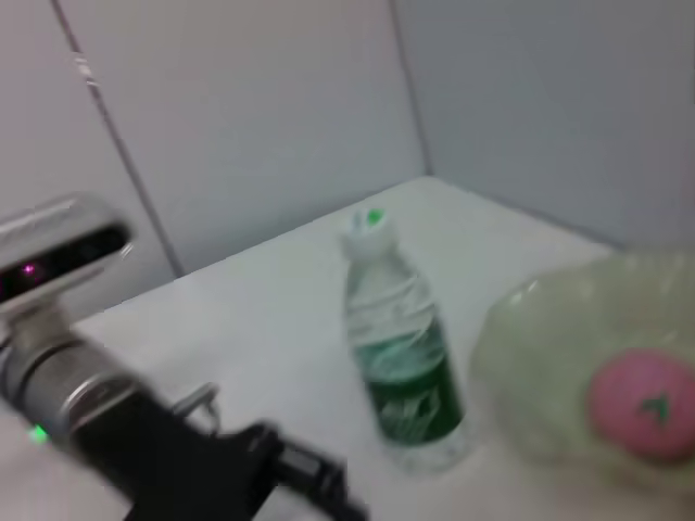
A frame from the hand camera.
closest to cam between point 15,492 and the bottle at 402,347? The bottle at 402,347 is nearer the lens.
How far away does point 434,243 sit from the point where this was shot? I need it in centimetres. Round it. Somewhere near 71 cm.
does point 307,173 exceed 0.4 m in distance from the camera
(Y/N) Y.
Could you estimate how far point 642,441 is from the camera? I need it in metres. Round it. 0.37 m or so.
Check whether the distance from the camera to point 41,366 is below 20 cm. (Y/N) N.
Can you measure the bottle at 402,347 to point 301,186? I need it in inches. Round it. I'd say 19 in.
